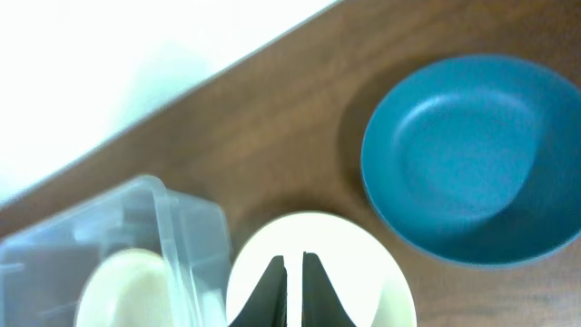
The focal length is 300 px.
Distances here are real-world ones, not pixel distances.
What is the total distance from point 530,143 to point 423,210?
0.12 meters

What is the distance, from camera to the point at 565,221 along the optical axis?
26.6 centimetres

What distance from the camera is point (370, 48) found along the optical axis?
0.38 metres

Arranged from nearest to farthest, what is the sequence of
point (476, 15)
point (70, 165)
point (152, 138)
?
1. point (476, 15)
2. point (152, 138)
3. point (70, 165)

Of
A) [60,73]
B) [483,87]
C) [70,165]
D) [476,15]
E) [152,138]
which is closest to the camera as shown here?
[483,87]

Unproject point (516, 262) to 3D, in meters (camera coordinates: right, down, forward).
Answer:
(0.209, 0.091, 0.266)

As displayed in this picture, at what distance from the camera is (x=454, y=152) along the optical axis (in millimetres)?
325

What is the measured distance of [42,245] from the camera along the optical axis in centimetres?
38.6

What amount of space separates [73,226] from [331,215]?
318 mm

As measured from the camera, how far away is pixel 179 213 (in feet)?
1.06

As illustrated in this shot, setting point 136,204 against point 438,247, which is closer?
point 438,247

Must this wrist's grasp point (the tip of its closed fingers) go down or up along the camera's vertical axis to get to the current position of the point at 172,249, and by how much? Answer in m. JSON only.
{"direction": "down", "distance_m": 0.049}

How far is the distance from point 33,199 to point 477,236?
0.75 metres

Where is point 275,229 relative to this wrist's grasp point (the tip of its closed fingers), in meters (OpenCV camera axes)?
(-0.015, 0.045, 0.259)

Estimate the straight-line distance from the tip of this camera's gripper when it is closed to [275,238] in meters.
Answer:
0.27

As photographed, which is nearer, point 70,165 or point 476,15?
point 476,15

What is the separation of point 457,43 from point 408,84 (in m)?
0.08

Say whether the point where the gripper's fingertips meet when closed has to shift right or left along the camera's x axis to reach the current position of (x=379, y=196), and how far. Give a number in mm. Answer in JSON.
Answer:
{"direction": "right", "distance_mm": 99}

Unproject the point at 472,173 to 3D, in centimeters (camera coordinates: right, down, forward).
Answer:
(19.9, 1.1, 31.5)

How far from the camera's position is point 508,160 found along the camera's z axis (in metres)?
0.30

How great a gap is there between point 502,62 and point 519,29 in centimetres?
6.7

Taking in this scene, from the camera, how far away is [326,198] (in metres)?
0.37

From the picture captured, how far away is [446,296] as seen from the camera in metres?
0.30

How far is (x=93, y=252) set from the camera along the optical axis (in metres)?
0.46

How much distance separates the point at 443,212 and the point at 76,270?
518 mm

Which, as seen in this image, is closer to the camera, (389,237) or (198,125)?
(389,237)

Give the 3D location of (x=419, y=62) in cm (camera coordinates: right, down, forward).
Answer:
(16.0, -12.2, 35.6)
